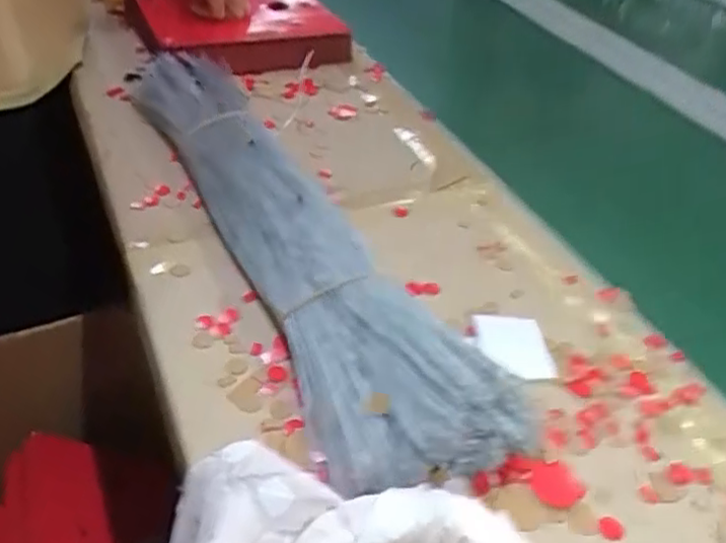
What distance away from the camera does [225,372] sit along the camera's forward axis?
444 mm

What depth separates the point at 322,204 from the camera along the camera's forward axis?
1.790ft

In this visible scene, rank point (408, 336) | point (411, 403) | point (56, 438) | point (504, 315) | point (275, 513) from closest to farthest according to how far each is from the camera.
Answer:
point (275, 513), point (411, 403), point (408, 336), point (504, 315), point (56, 438)

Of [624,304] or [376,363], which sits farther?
[624,304]

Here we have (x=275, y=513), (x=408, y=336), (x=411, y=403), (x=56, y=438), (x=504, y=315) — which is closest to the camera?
(x=275, y=513)

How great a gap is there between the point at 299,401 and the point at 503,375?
127mm

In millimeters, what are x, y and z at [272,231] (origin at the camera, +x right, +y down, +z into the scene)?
(-66, -29, 507)

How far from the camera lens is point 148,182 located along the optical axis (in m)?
0.595

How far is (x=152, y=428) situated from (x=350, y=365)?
52.2 centimetres

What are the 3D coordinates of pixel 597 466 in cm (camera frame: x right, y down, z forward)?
(13.9, 11.6, 41.1)

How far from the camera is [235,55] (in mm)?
942

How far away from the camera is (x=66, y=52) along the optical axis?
76.1 cm

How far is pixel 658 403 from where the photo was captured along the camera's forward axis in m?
0.449

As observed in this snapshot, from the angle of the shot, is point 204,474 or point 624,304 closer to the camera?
point 204,474

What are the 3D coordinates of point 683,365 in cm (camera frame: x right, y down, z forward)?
(22.2, 6.5, 47.8)

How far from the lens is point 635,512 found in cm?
39.1

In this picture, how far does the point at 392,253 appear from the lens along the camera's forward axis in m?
0.633

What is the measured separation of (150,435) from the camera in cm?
86.1

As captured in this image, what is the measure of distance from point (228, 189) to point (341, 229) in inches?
4.18

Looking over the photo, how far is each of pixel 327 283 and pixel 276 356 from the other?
0.060 metres

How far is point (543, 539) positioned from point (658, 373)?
0.160 m

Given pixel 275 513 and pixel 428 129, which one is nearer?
pixel 275 513

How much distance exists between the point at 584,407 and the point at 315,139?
37.1cm
